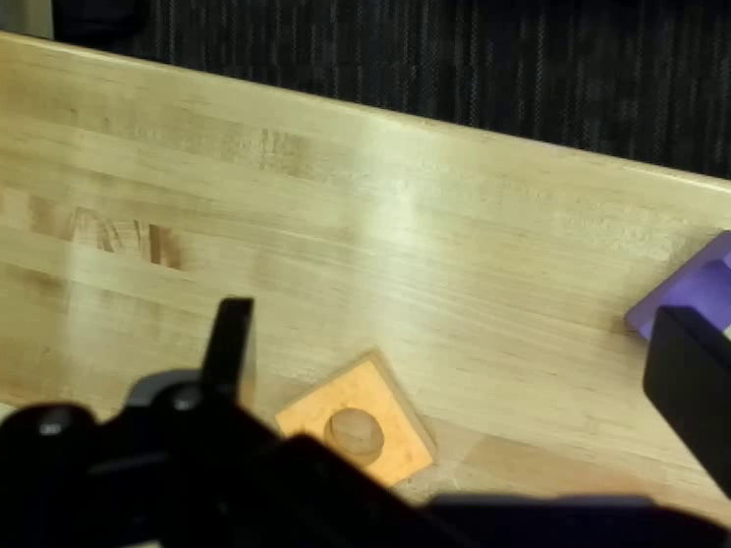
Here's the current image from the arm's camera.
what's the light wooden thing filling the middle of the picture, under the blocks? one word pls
Table
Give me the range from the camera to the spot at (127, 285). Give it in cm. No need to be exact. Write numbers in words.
Fifty centimetres.
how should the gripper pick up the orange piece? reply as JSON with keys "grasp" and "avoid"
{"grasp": "close the jaws on two opposite outer sides", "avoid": "pushing down on it against the surface"}
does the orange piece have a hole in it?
Yes, there's a round hole through it.
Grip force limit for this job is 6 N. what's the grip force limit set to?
The grip force limit is 6 N.
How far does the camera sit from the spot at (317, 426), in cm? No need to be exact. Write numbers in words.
Forty-six centimetres.
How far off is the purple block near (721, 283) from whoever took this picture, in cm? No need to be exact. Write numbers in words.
Forty-one centimetres.
